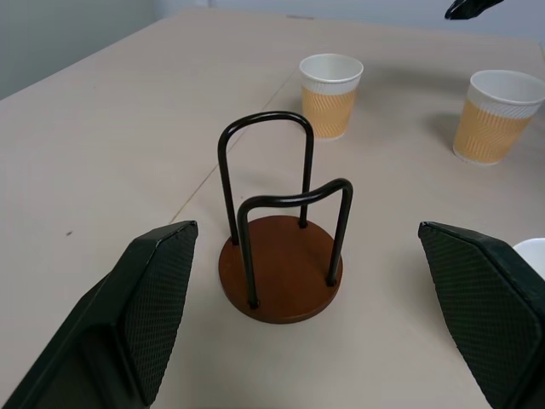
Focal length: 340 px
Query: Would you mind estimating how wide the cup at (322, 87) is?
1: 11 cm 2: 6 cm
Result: 2
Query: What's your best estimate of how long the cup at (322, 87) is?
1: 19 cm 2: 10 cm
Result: 2
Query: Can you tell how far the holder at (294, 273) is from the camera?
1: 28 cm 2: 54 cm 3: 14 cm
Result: 1
